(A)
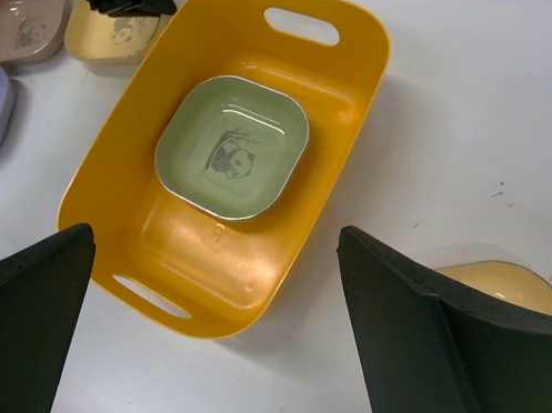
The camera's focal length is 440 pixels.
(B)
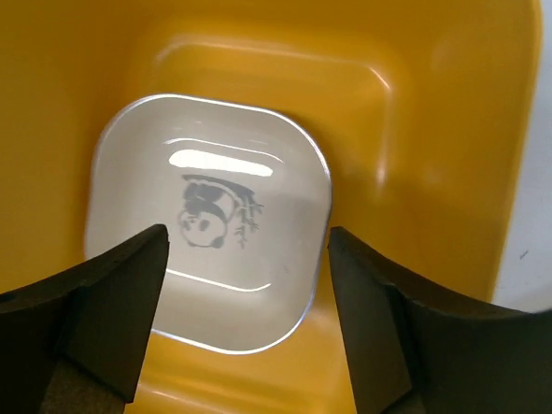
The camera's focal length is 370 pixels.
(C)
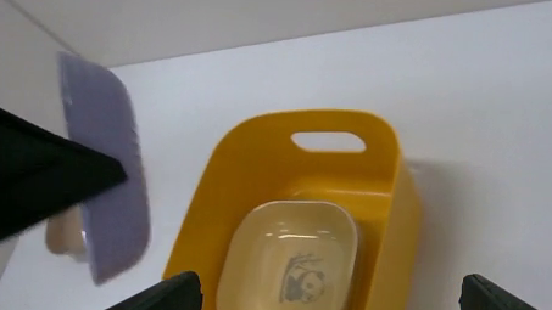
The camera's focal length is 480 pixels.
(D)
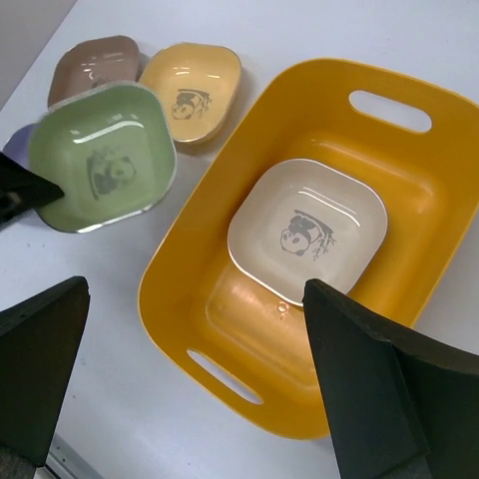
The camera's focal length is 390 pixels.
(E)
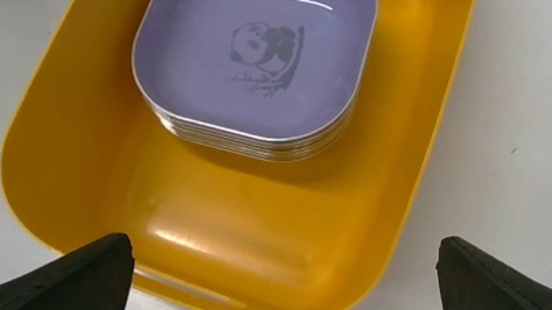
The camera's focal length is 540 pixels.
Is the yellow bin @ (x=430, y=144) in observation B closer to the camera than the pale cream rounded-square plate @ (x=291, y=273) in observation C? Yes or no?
Yes.
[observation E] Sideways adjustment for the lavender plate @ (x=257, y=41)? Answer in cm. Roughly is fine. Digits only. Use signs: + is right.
-3
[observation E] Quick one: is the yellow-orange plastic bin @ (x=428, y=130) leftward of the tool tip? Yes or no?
No.
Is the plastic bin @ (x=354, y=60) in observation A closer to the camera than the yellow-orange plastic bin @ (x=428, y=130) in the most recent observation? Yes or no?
No.
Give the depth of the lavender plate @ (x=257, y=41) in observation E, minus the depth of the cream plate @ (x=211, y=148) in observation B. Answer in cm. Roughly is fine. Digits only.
14
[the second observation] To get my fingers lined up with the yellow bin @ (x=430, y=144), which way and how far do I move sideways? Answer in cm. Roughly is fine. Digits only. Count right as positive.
9
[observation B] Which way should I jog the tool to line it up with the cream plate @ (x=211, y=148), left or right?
left
